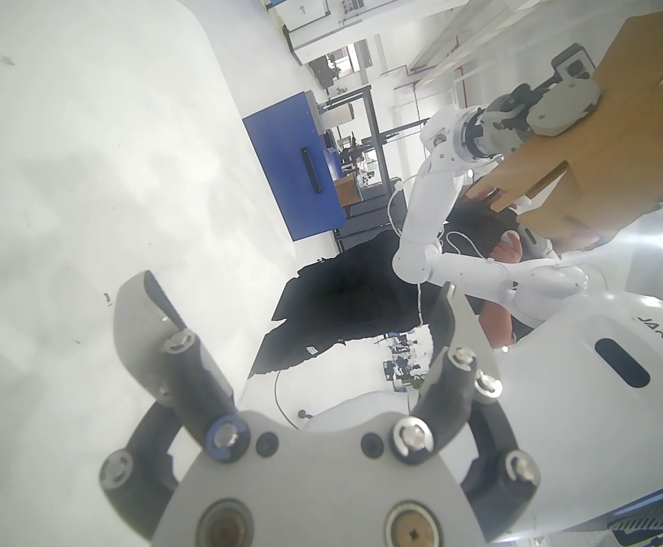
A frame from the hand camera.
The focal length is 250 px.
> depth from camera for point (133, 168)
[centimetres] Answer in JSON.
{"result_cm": 26.6}
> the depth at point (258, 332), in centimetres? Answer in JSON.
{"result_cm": 43.6}
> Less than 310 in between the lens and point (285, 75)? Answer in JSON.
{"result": true}
